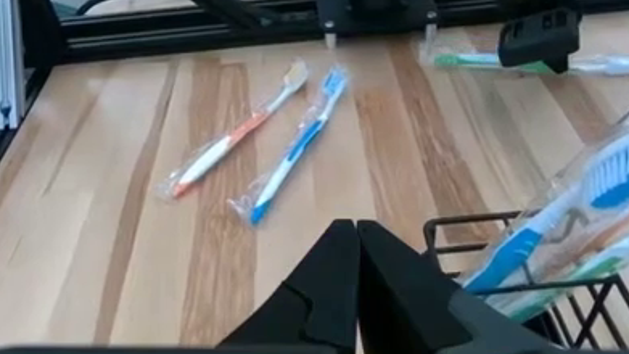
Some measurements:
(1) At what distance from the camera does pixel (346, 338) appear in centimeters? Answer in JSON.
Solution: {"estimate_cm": 6.2}
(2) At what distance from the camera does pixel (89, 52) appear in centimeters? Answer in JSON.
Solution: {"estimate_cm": 55.7}
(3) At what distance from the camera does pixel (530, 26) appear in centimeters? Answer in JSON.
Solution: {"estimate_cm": 39.6}
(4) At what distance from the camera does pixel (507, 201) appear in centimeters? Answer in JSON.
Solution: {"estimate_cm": 38.2}
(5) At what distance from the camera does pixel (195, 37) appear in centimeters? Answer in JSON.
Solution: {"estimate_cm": 55.4}
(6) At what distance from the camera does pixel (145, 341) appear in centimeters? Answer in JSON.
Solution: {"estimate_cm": 32.2}
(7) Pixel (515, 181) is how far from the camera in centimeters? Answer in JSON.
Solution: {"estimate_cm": 39.6}
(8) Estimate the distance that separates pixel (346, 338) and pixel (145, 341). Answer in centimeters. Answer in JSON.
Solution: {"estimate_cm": 29.3}
